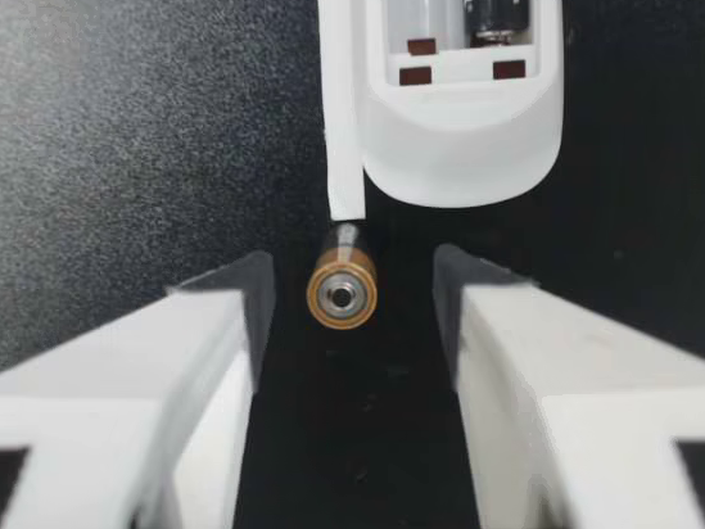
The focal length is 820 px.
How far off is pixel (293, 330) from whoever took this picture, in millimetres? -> 209mm.
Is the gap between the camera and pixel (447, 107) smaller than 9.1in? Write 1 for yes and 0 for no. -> 1
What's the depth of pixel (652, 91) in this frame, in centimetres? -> 19.6cm.
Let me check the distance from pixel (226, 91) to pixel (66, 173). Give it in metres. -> 0.045m.
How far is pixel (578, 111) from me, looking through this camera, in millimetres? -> 197mm.
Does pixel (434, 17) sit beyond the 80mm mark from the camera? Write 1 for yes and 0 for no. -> 1
